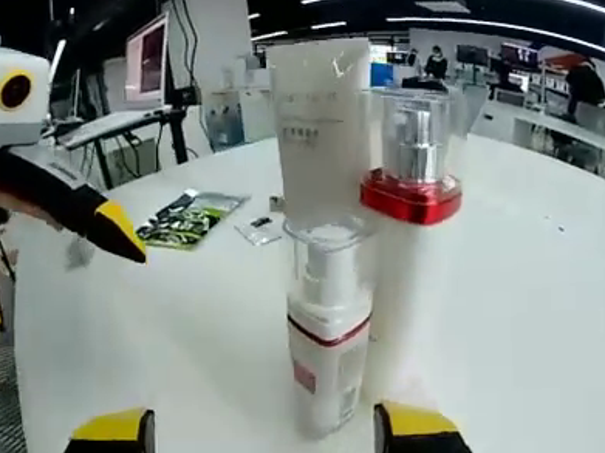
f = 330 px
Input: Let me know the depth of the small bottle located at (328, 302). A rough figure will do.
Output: 4 in
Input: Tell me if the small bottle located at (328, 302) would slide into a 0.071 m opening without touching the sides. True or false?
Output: true
